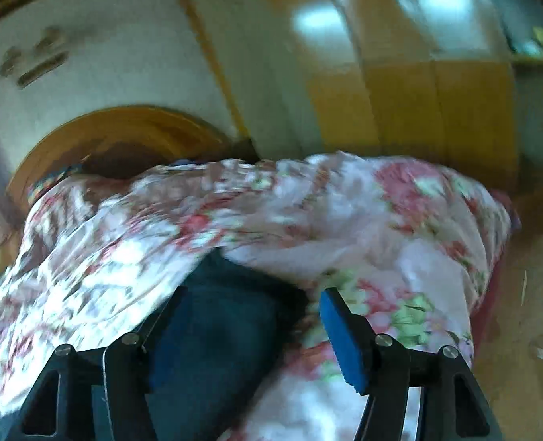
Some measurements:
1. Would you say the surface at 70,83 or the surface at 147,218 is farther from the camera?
the surface at 70,83
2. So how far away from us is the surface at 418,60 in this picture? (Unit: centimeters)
~71.0 cm
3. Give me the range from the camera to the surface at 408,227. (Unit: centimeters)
~24.9 cm
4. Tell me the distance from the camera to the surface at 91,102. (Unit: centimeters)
~130.7 cm
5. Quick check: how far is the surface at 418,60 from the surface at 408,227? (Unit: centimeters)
~92.4 cm
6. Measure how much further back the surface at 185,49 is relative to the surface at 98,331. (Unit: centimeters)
~134.4 cm
